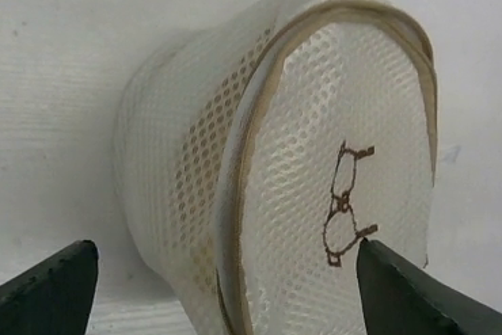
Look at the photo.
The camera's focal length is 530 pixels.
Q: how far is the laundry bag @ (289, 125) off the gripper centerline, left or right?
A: Right 0.7 in.
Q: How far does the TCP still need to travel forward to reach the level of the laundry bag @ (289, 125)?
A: 2.3 in.
